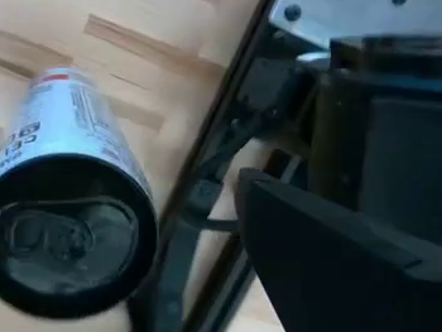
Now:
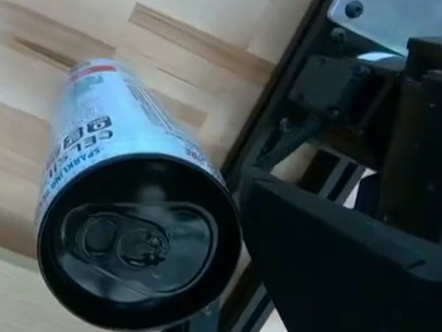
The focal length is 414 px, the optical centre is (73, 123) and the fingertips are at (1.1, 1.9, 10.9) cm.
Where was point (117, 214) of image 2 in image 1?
[42, 211]
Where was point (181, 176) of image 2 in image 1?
[96, 173]
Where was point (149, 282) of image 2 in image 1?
[76, 274]
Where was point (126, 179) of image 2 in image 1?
[47, 178]
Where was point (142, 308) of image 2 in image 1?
[73, 299]
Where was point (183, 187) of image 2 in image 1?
[101, 183]
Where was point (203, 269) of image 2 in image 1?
[128, 260]
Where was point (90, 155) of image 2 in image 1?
[13, 158]
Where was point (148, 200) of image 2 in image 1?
[69, 196]
